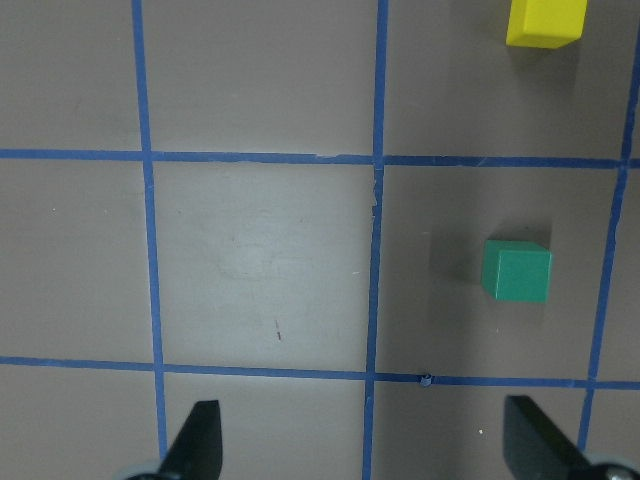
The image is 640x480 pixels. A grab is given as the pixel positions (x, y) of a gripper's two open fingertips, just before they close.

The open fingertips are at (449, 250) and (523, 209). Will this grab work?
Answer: No

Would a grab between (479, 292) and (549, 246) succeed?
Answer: Yes

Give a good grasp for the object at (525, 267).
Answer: [[468, 263], [558, 270]]

